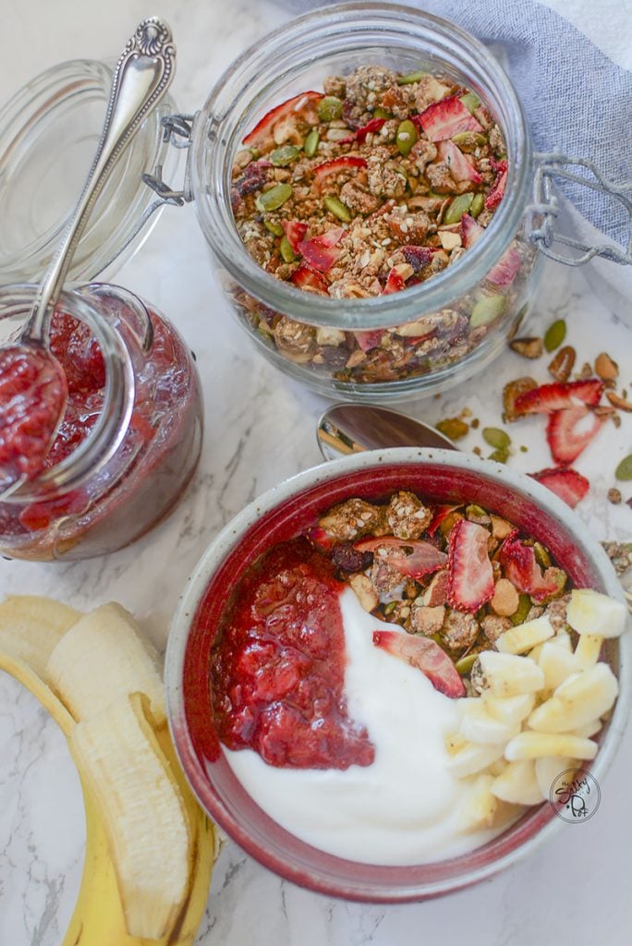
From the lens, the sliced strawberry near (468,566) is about 49cm away.
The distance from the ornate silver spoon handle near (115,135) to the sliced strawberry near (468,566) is 17cm.
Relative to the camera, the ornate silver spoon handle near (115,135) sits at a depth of 48cm.
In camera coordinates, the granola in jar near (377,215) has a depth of 50cm.
